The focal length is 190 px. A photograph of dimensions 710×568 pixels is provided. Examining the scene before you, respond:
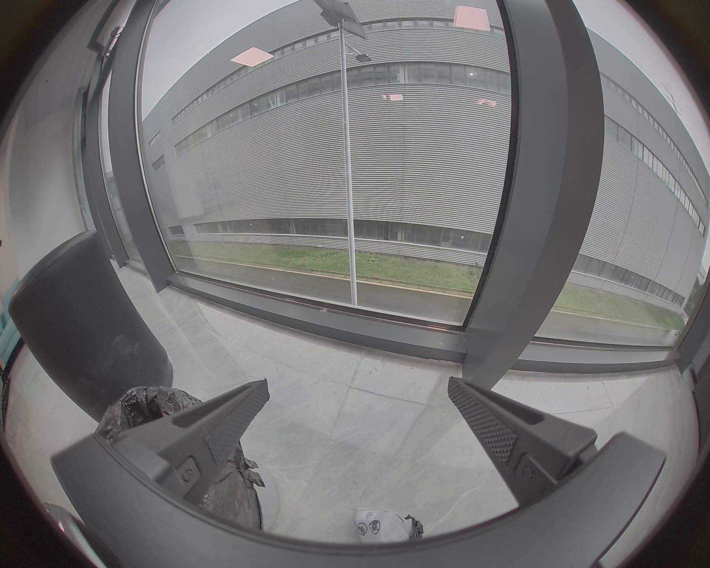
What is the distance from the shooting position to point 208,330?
1.865 ft

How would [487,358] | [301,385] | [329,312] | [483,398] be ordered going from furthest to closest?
[329,312]
[301,385]
[487,358]
[483,398]

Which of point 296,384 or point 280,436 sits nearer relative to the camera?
point 280,436

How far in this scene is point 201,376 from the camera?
0.422m

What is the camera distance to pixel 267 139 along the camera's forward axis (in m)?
0.376

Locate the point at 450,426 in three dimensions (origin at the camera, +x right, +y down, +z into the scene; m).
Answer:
(0.203, 0.292, 0.317)

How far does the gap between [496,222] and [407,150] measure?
0.735 ft

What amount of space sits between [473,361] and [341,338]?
338mm

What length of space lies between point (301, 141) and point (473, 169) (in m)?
0.364

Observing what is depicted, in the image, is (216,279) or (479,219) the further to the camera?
(216,279)

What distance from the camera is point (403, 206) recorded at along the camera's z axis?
38.0 cm

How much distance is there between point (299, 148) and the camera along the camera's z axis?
37.3cm

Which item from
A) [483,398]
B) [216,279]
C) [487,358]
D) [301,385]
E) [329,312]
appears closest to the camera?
[483,398]

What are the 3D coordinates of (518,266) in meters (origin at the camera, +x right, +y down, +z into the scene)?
(0.261, -0.030, 0.245)

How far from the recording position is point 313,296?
0.600 m

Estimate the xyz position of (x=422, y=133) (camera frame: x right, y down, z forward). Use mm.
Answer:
(129, -282, 291)

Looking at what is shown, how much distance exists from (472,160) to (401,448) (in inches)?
22.15

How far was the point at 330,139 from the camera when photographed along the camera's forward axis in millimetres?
346

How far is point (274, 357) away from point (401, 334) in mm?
351

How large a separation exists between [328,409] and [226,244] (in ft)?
2.067

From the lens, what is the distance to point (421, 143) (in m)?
0.302

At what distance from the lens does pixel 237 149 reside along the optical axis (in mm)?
408
